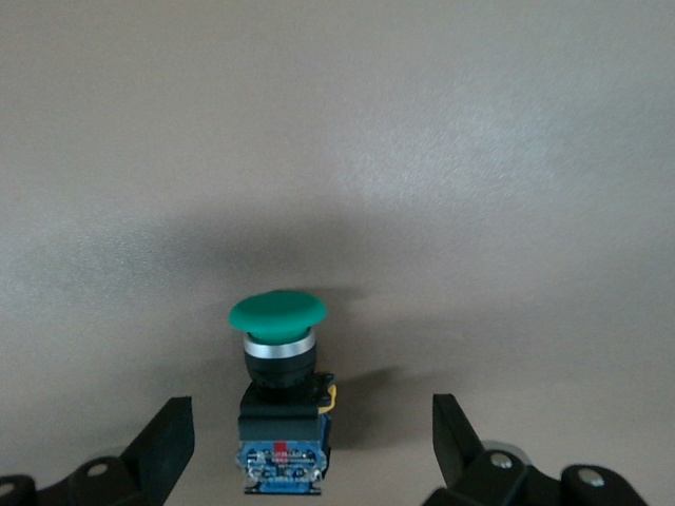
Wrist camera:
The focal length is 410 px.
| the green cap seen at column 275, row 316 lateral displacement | 0.014 meters left |
